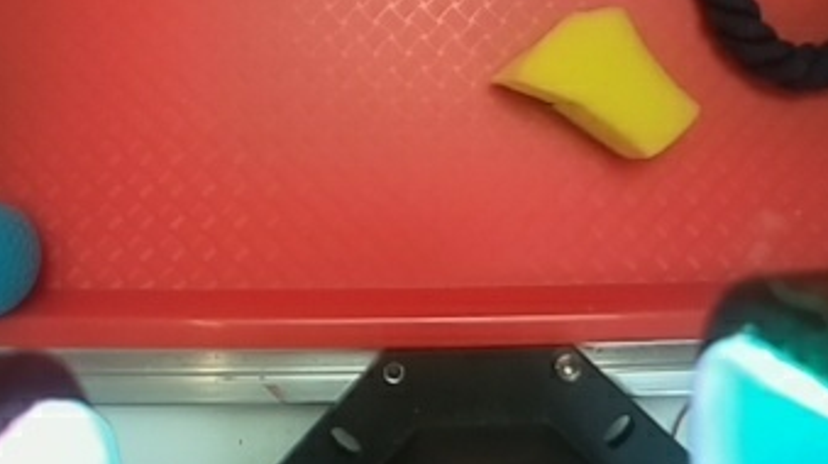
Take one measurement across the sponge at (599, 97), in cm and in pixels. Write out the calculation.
Physical span ≈ 5.3 cm
Edges: (548, 34), (648, 157)
Apparent span = √((648 - 548)² + (157 - 34)²) = 159 px
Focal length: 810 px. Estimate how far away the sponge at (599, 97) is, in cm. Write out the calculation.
Distance = focal length · physical span / apparent span = 810 · 5.3 / 159 = 27.0 cm
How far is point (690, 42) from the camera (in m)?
0.30
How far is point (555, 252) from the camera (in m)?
0.29
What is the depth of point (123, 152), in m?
0.29
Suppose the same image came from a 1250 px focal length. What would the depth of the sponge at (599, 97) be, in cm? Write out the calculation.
Distance = focal length · physical span / apparent span = 1250 · 5.3 / 159 = 41.7 cm
